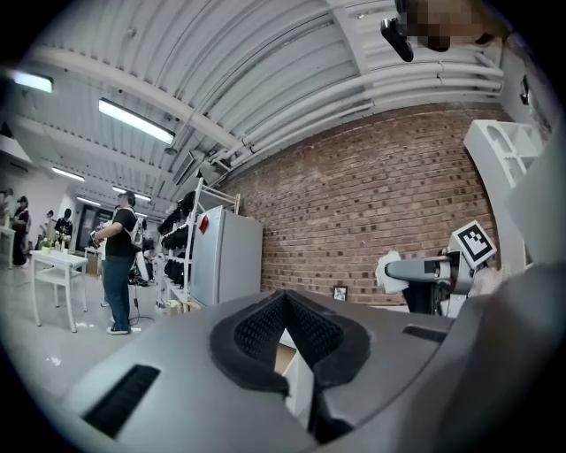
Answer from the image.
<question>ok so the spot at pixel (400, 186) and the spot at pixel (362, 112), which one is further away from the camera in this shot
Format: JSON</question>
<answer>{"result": "spot at pixel (362, 112)"}</answer>
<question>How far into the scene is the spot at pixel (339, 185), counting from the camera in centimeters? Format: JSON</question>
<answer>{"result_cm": 114.2}</answer>
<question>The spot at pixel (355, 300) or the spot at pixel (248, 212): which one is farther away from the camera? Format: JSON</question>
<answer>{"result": "spot at pixel (248, 212)"}</answer>
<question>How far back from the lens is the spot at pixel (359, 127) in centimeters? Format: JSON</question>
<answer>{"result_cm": 110.9}</answer>
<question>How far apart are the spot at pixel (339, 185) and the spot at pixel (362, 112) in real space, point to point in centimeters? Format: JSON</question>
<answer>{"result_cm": 94.8}</answer>
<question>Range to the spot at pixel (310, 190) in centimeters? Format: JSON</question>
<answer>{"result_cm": 130.2}</answer>
